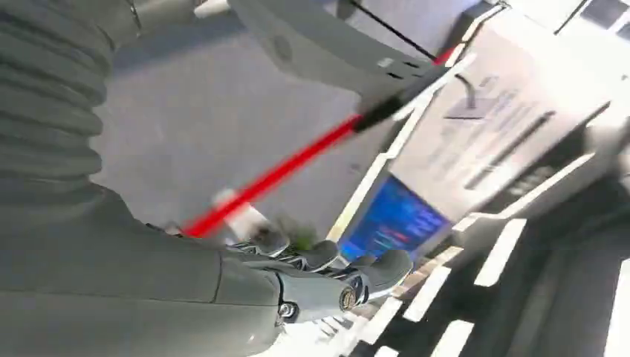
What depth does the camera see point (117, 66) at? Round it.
5 ft.
